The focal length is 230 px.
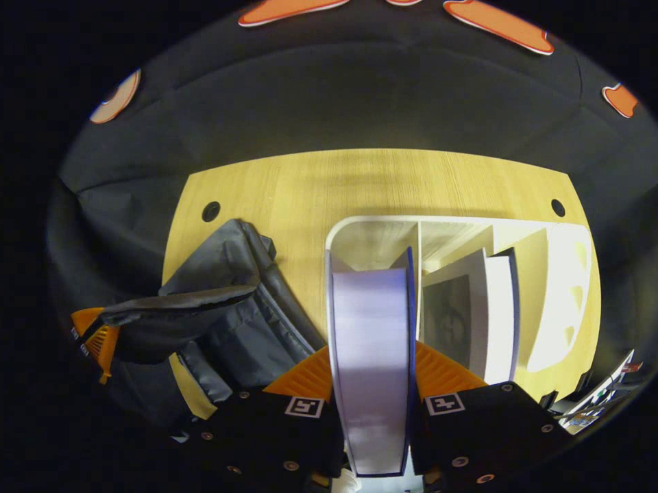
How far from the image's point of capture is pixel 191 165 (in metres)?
0.416

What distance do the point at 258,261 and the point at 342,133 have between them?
33.2cm

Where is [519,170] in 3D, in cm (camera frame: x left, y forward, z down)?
(-48.2, 37.3, -23.8)

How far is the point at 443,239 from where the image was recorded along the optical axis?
24.6 cm

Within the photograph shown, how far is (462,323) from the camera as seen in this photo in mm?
157

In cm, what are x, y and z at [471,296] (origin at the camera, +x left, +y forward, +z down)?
(-11.6, 14.8, 4.7)

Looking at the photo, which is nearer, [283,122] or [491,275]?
[491,275]

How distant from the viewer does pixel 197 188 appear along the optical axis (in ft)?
1.671

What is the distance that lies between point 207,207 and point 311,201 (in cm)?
27.9

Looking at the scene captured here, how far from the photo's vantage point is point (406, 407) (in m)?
0.077

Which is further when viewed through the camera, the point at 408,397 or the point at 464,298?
the point at 464,298

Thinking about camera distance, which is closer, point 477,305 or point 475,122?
point 477,305

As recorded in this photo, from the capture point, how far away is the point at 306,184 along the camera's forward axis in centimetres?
44.5

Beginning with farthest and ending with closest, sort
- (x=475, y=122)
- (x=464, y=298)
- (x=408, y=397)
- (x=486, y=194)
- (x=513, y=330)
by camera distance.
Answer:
(x=486, y=194)
(x=475, y=122)
(x=464, y=298)
(x=513, y=330)
(x=408, y=397)

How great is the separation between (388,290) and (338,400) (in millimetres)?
71

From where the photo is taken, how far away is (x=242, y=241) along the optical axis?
0.373m

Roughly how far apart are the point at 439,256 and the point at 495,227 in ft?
0.422

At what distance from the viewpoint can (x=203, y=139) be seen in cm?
34.1

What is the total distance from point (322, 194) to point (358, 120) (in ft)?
0.613

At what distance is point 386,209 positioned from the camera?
0.399 meters

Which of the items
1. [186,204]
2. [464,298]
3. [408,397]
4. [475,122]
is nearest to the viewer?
[408,397]

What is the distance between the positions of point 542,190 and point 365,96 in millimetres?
512

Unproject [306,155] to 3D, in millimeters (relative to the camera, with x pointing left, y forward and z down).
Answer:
(59, 467, -236)
